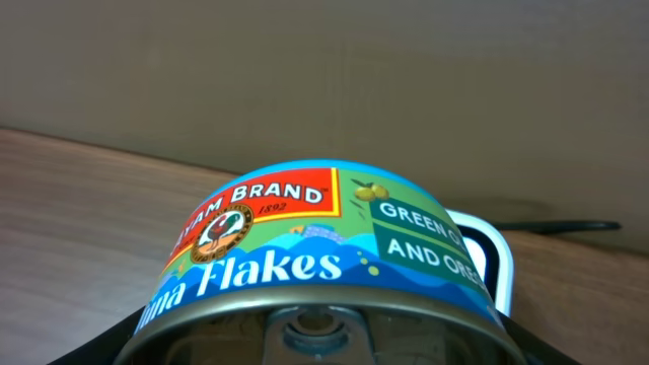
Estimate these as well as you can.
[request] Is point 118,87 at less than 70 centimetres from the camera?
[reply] Yes
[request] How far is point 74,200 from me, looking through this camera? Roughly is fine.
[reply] About 31 centimetres
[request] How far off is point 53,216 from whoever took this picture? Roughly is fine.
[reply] About 30 centimetres
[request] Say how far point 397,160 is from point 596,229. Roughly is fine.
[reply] About 15 centimetres
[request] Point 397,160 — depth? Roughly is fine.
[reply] About 27 centimetres
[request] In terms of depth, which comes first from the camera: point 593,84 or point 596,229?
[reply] Point 593,84
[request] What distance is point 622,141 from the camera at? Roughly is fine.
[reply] About 20 centimetres
